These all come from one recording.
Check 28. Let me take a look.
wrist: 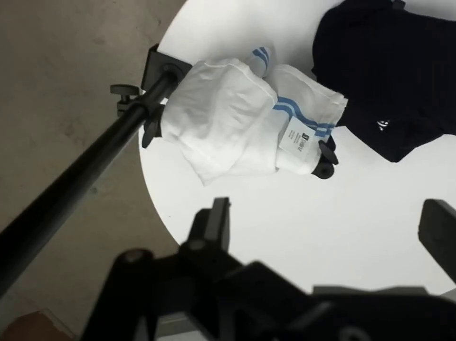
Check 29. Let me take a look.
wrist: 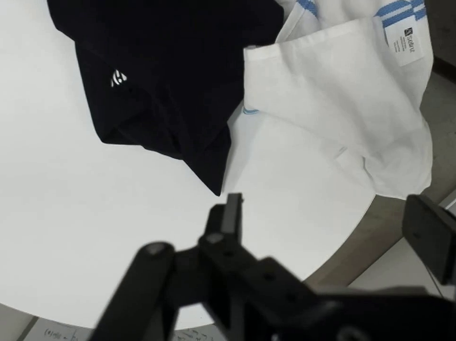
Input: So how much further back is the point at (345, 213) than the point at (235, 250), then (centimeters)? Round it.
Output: 40
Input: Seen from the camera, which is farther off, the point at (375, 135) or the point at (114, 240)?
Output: point at (114, 240)
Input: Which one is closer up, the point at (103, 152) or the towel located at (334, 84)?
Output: towel located at (334, 84)
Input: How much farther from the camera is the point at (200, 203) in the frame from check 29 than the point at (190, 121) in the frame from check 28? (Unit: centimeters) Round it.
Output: 8
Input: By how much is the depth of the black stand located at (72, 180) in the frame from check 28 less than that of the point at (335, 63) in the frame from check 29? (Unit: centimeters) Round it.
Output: 5
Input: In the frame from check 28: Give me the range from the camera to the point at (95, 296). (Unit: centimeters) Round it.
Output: 207
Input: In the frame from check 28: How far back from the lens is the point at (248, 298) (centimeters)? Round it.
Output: 9
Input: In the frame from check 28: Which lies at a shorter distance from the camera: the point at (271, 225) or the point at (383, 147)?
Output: point at (383, 147)
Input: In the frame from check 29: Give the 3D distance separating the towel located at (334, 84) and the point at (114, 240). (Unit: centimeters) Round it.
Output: 43
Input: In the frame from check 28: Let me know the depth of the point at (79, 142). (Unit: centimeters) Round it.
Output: 162
